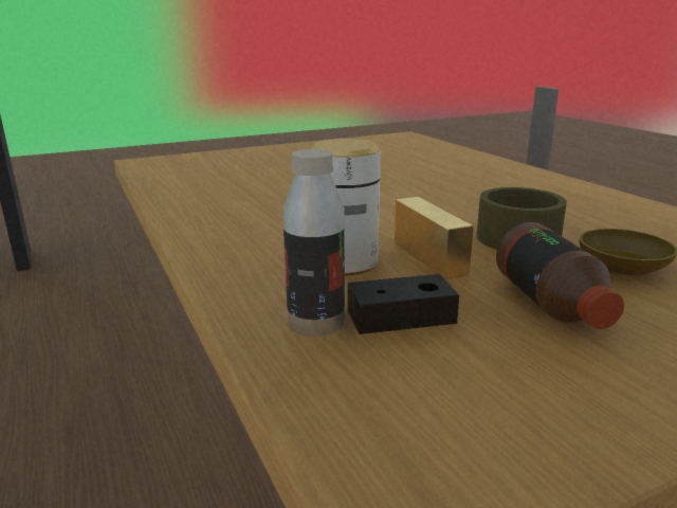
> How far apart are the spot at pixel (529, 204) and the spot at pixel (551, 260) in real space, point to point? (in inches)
8.9
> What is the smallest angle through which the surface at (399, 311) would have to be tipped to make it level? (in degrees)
90
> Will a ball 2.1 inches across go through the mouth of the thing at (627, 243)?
yes
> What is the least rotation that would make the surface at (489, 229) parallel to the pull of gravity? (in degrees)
0
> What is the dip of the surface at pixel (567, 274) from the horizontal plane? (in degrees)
51
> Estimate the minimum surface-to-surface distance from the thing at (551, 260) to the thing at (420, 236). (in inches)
1.0
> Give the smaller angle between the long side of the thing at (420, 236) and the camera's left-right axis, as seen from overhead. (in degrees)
68
